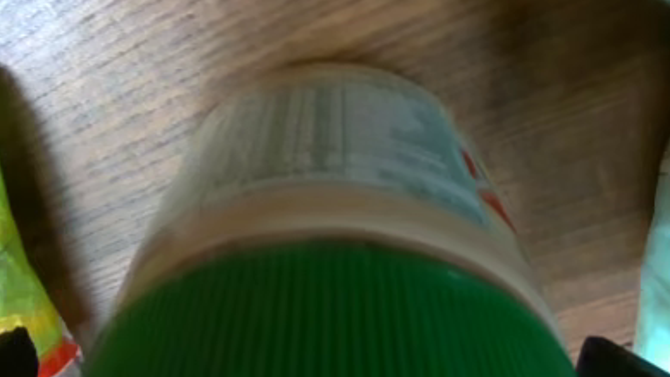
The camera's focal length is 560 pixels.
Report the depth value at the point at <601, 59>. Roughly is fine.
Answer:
around 5 inches
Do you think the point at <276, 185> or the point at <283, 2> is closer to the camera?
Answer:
the point at <276, 185>
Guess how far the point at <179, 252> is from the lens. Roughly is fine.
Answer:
around 3 inches
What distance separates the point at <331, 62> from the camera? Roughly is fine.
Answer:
around 5 inches
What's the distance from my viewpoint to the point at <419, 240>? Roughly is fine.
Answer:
around 3 inches
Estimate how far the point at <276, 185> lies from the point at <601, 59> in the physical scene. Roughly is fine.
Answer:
around 3 inches
